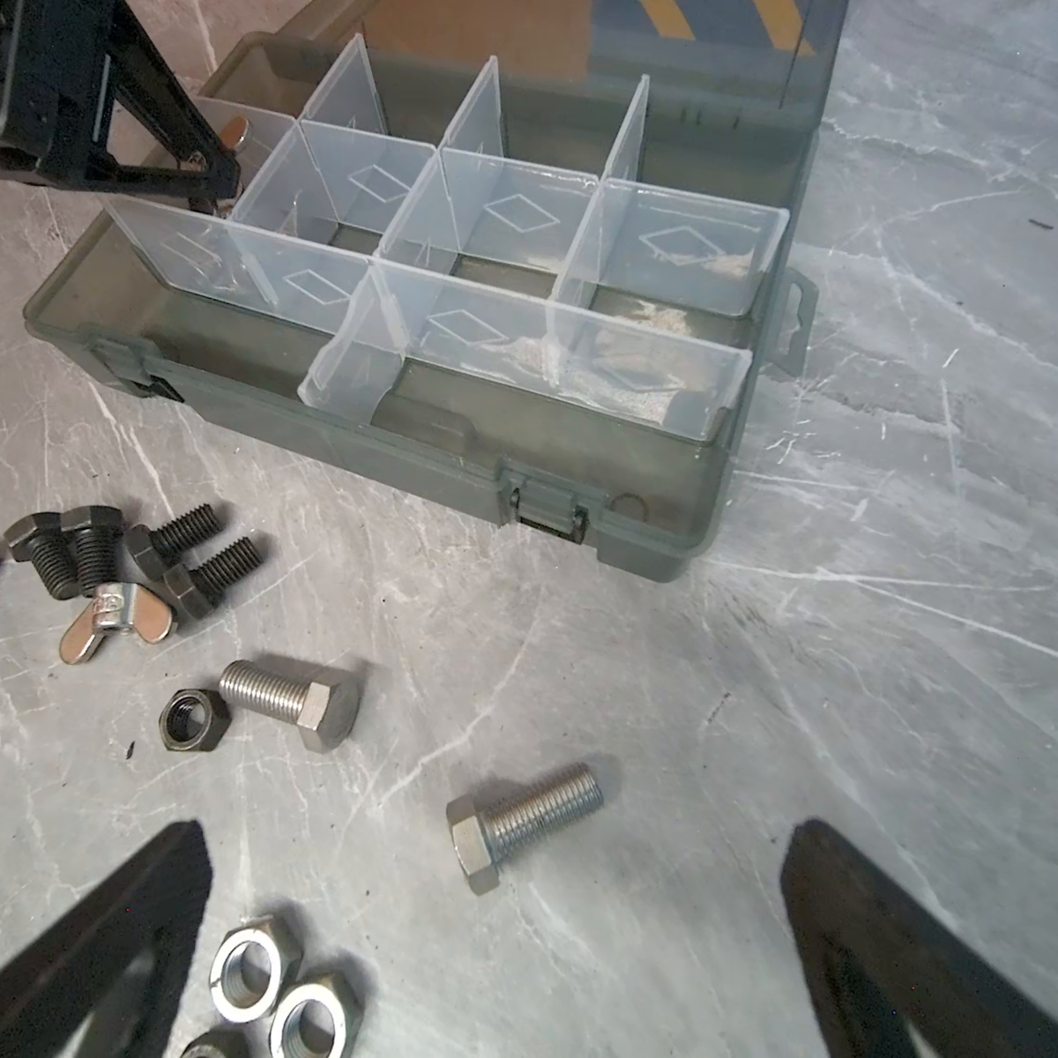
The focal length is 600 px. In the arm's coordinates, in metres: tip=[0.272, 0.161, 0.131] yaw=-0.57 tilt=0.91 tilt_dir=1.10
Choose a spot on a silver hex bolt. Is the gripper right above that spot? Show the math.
Silver hex bolt: at (524, 824)
Where the gripper would land: (529, 830)
Offset right in the picture ≈ -0.002 m
Offset up in the picture ≈ 0.002 m
Picture right, in the arm's axes = (cos(yaw), sin(yaw)) = (cos(-0.57), sin(-0.57)) = (0.842, -0.540)
Picture up, in the arm's axes = (-sin(yaw), cos(yaw)) = (0.540, 0.842)
Move = offset right · picture right + offset up · picture up = -0.002 · (0.842, -0.540) + 0.002 · (0.540, 0.842) = (-0.001, 0.003) m
Goal = tip + move = (0.272, 0.161) + (-0.001, 0.003) = (0.271, 0.164) m
Distance to move = √((-0.001)² + 0.003²) = 0.003 m
Lined up (within 0.02 m)? 0.003 < 0.02, so yes
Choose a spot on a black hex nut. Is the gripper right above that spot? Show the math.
Black hex nut: at (193, 718)
Where the gripper would land: (529, 830)
Offset right in the picture ≈ -0.129 m
Offset up in the picture ≈ 0.037 m
Picture right, in the arm's axes = (cos(yaw), sin(yaw)) = (cos(-0.57), sin(-0.57)) = (0.842, -0.540)
Picture up, in the arm's axes = (-sin(yaw), cos(yaw)) = (0.540, 0.842)
Move = offset right · picture right + offset up · picture up = -0.129 · (0.842, -0.540) + 0.037 · (0.540, 0.842) = (-0.089, 0.101) m
Goal = tip + move = (0.272, 0.161) + (-0.089, 0.101) = (0.183, 0.262) m
Distance to move = √((-0.089)² + 0.101²) = 0.135 m
Lined up (within 0.02 m)? 0.135 ≥ 0.02, so no
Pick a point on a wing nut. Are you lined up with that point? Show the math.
Wing nut: at (115, 622)
Where the gripper would land: (529, 830)
Offset right in the picture ≈ -0.163 m
Offset up in the picture ≈ 0.070 m
Picture right, in the arm's axes = (cos(yaw), sin(yaw)) = (cos(-0.57), sin(-0.57)) = (0.842, -0.540)
Picture up, in the arm's axes = (-sin(yaw), cos(yaw)) = (0.540, 0.842)
Move = offset right · picture right + offset up · picture up = -0.163 · (0.842, -0.540) + 0.070 · (0.540, 0.842) = (-0.099, 0.147) m
Goal = tip + move = (0.272, 0.161) + (-0.099, 0.147) = (0.173, 0.308) m
Distance to move = √((-0.099)² + 0.147²) = 0.177 m
Lined up (within 0.02 m)? 0.177 ≥ 0.02, so no
